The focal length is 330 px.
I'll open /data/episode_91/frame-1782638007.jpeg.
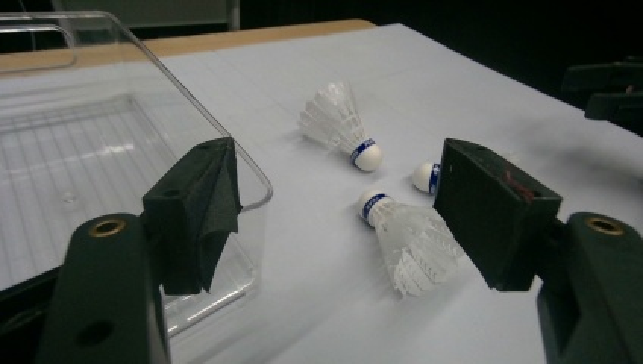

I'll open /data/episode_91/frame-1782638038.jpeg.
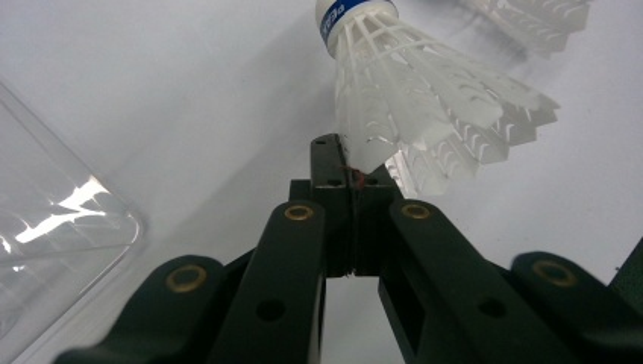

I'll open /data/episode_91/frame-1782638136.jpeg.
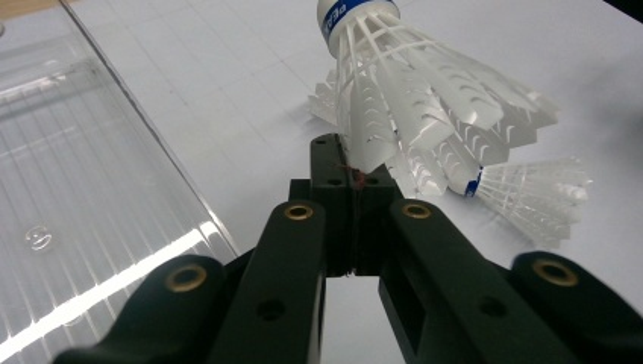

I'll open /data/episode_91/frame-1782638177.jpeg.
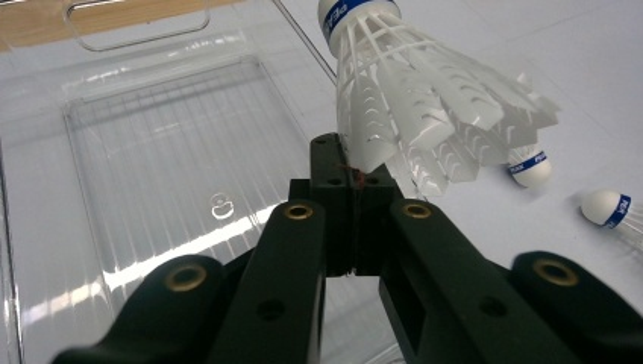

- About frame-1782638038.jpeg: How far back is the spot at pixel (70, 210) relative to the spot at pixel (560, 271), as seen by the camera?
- About 6.5 centimeters.
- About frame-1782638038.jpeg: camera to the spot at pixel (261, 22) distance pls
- Somewhere near 14.6 centimeters.
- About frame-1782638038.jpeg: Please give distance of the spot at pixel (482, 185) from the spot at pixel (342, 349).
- I'd say 9.6 centimeters.
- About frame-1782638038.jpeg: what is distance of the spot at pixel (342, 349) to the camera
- About 13.4 centimeters.
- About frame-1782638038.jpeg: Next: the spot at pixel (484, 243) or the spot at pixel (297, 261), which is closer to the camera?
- The closer one is the spot at pixel (297, 261).
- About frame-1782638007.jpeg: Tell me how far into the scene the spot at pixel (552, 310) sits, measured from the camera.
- About 6.8 centimeters from the camera.
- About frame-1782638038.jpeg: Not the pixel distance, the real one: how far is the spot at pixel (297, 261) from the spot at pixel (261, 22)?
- About 12.2 centimeters apart.
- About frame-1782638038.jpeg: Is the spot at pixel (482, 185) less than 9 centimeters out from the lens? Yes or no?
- no
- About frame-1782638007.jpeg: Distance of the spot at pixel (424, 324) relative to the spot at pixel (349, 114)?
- The distance is about 17.5 centimeters.
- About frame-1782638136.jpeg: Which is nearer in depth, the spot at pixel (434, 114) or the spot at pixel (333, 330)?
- The spot at pixel (434, 114), by the look of it.
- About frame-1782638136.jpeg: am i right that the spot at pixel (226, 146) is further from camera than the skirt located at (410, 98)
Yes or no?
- yes
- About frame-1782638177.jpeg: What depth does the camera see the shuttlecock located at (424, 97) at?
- Maybe 8.9 centimeters.
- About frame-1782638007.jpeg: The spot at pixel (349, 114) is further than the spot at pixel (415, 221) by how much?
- Something like 9.7 centimeters.
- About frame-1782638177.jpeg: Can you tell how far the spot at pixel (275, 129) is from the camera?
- Its depth is about 25.1 centimeters.
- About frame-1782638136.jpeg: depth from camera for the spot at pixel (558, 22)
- Around 37.0 centimeters.
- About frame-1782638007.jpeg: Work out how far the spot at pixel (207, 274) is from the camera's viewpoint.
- Maybe 8.2 centimeters.
